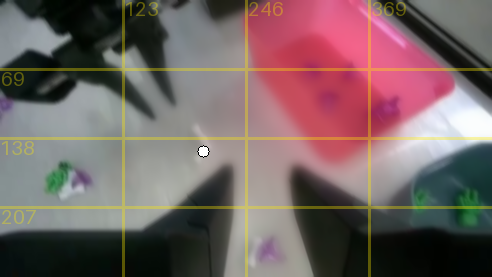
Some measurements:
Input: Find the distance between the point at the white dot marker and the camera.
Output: Close to 26.8cm.
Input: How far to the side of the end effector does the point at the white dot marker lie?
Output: That's 5.5cm to the left.
